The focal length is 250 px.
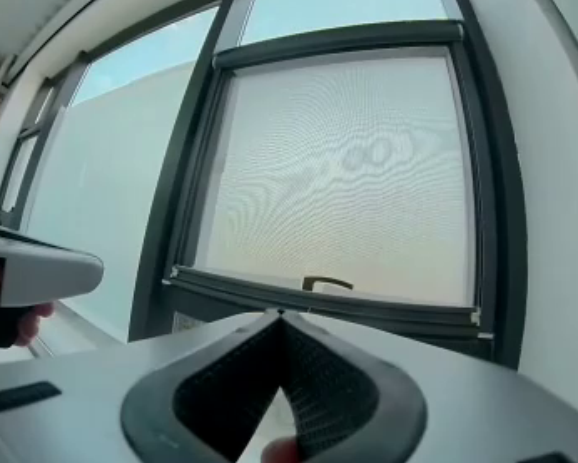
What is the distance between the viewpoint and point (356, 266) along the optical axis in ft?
2.022

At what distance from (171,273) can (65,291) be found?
0.657 m

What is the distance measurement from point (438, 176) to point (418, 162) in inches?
2.34

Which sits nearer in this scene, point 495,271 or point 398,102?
point 495,271

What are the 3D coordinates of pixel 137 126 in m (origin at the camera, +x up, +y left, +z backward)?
(0.417, 0.627, -0.879)

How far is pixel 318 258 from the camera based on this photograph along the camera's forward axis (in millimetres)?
646

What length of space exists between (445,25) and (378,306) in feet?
2.622

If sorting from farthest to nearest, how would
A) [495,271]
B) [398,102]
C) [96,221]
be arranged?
1. [96,221]
2. [398,102]
3. [495,271]

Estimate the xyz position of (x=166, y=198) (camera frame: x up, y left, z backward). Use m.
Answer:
(0.094, 0.376, -0.719)

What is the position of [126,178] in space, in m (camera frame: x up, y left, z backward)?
(0.192, 0.638, -0.864)

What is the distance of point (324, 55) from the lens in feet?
2.241

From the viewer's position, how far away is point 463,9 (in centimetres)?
48.0

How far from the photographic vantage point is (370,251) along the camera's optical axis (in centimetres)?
60.8

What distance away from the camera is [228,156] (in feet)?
2.483

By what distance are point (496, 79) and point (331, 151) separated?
18.52 inches

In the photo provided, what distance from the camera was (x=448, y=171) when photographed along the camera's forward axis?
21.79 inches

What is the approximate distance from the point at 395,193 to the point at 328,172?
0.179 m

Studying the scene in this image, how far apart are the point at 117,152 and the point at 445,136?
1.188 meters

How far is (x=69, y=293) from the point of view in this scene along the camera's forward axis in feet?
0.378

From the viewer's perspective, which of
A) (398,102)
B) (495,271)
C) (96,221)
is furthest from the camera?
(96,221)

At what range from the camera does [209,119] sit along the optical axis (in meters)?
0.769

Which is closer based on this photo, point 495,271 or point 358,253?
point 495,271
